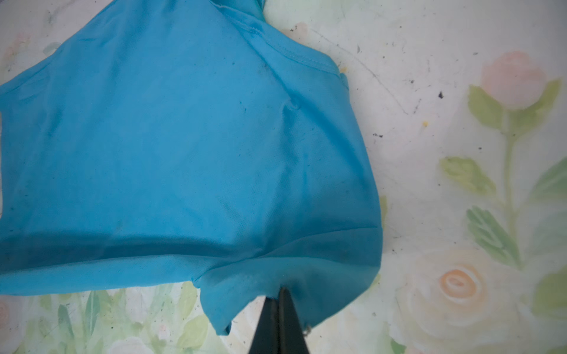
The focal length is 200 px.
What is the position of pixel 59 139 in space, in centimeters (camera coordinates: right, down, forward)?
(-32.9, -6.8, 29.8)

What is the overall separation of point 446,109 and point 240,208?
0.676 feet

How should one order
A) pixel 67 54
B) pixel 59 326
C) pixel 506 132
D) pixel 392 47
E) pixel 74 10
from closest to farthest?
pixel 506 132, pixel 392 47, pixel 59 326, pixel 67 54, pixel 74 10

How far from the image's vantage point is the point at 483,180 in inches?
6.26

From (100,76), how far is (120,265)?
25.2cm

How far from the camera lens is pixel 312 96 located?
185 mm

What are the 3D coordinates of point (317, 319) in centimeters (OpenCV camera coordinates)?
(2.2, 6.9, 11.1)

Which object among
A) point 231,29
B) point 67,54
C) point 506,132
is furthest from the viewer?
point 67,54

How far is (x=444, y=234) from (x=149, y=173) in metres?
0.310

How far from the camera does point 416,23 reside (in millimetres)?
186

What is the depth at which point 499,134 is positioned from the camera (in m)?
0.160

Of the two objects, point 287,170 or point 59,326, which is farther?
point 59,326

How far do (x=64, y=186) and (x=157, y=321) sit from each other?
22.8 cm

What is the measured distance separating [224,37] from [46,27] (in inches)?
15.51

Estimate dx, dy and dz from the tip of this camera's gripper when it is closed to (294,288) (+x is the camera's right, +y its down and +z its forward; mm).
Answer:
(10, 1, 12)

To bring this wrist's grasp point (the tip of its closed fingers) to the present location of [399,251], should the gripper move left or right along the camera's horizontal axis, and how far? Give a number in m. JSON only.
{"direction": "right", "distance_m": 0.105}

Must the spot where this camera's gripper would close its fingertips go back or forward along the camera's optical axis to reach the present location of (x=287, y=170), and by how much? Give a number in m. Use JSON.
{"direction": "forward", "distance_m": 0.098}

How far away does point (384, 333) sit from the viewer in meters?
0.166

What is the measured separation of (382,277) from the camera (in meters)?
0.171

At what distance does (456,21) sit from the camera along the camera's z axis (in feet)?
0.581

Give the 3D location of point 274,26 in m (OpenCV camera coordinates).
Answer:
(-0.005, -0.172, 0.226)

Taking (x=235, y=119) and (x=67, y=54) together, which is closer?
(x=235, y=119)

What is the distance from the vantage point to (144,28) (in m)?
0.269

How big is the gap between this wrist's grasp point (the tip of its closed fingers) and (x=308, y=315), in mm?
25

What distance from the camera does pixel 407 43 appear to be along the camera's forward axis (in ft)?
0.611
